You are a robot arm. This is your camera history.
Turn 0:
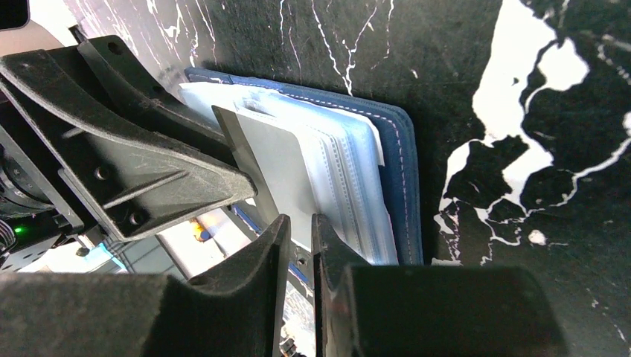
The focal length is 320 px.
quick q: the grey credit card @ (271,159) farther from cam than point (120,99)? No.
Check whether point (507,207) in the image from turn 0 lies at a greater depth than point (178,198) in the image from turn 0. No.
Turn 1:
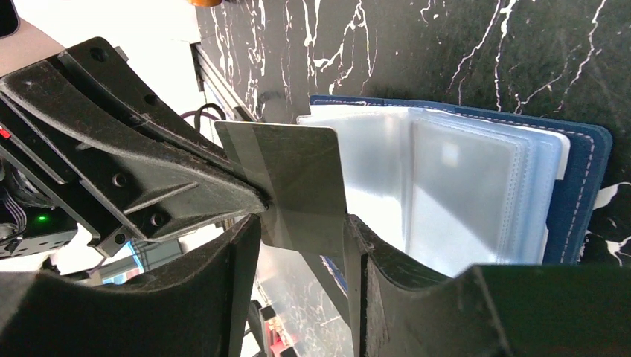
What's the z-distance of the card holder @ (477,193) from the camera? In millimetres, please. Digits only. 136
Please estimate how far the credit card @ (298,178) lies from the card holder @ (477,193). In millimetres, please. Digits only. 77
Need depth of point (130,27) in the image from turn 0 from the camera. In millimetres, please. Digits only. 258
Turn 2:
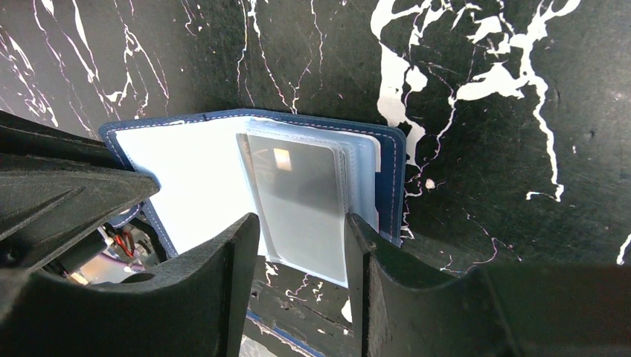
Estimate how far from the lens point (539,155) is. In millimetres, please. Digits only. 105
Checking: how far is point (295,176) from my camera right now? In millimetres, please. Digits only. 155
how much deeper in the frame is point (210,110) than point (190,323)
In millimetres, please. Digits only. 110
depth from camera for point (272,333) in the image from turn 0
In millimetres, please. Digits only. 88
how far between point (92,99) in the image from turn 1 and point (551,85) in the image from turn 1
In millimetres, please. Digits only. 199
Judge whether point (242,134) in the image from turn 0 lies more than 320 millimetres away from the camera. No.
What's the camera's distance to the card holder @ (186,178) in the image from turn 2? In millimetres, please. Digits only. 183
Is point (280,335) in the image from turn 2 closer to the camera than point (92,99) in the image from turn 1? No.
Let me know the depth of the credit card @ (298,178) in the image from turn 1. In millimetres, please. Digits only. 142
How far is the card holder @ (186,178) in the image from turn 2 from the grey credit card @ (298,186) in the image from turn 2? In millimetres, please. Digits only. 70
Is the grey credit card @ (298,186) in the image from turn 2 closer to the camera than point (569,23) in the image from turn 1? No.
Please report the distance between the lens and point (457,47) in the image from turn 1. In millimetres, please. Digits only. 138
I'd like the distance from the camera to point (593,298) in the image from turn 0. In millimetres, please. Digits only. 78
